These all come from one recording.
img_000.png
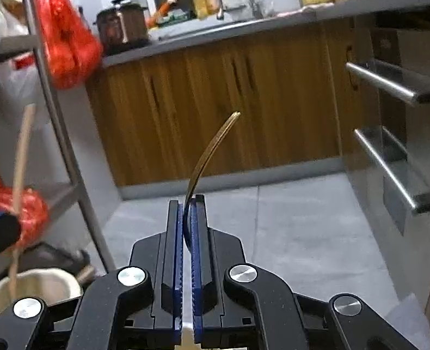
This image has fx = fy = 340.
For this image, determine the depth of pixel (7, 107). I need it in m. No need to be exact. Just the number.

0.93

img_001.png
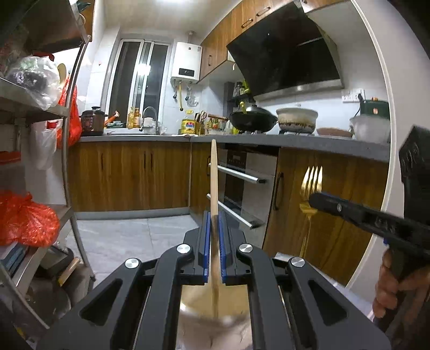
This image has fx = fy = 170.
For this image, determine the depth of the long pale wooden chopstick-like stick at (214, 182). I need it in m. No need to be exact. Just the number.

0.15

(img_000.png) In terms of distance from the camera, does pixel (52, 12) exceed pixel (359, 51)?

Yes

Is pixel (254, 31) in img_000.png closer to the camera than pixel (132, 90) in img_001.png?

Yes

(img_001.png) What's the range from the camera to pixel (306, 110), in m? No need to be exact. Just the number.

0.69

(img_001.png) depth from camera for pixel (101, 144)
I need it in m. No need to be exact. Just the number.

1.17

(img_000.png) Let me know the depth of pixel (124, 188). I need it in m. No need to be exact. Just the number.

1.82

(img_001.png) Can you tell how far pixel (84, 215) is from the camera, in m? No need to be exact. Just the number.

1.20

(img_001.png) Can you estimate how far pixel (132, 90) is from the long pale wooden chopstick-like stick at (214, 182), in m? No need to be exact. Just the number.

2.20

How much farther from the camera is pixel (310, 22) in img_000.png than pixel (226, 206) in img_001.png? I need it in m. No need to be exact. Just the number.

0.35

